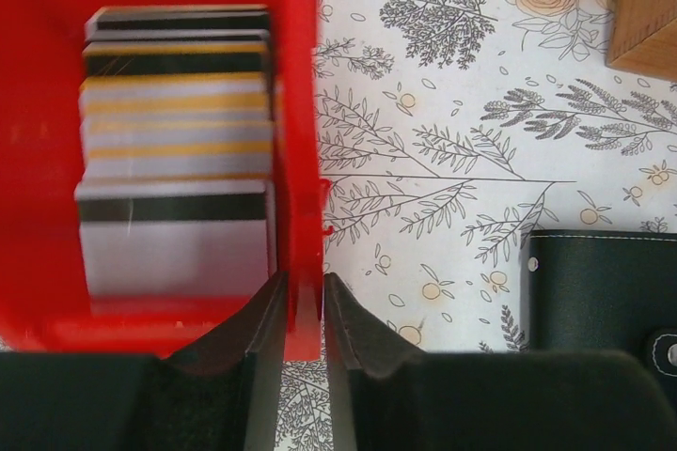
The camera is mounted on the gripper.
Question: Give the lateral move that would center the gripper on the card holder at pixel <619, 296>. Use centimetres. Count right as positive.
Answer: 13.7

Question: L/R offset to the small red bin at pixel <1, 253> from the tips? Use centimetres. Positive means right.
Answer: -10.4

